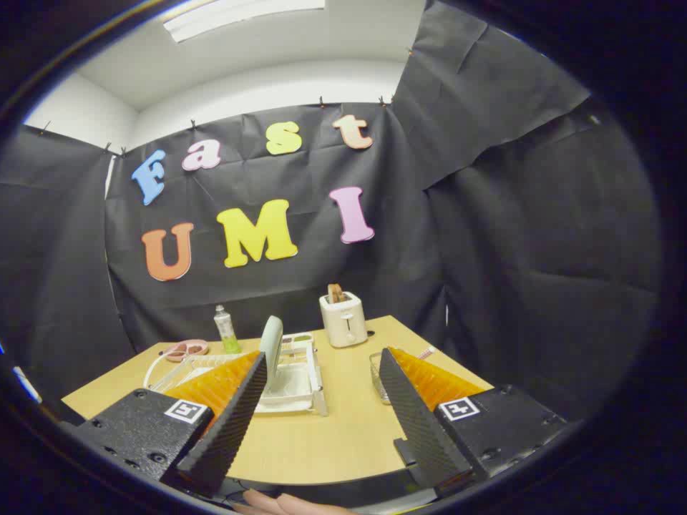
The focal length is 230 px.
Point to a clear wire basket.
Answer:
(376, 372)

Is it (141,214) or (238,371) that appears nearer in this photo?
(238,371)

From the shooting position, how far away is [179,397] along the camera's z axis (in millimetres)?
64

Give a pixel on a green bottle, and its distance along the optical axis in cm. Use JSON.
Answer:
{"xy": [227, 329], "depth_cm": 69.9}

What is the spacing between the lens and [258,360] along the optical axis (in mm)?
123

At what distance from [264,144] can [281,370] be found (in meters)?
1.188

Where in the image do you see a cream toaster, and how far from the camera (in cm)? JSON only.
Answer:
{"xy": [343, 319], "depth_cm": 68.7}

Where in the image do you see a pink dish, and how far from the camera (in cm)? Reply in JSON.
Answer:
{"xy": [186, 350], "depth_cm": 71.3}

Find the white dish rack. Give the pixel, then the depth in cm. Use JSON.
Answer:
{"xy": [296, 383], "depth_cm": 48.4}

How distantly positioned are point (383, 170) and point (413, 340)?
3.076 ft

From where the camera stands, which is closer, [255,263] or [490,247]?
[490,247]

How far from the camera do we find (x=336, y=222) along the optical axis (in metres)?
1.071

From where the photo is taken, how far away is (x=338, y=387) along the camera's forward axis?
1.511 ft

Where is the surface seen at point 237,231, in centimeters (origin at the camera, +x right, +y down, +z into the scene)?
(-48.9, -14.3, 99.0)

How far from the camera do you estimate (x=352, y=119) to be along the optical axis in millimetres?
1131

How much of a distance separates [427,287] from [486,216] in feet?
1.708

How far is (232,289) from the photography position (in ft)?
3.144

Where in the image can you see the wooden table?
(318, 443)

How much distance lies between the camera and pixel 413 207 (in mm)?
1114

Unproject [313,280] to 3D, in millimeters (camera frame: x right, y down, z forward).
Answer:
(-136, 116, 1025)

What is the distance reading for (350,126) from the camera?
1.126 metres

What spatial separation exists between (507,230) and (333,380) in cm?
74.4

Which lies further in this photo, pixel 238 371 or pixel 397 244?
pixel 397 244
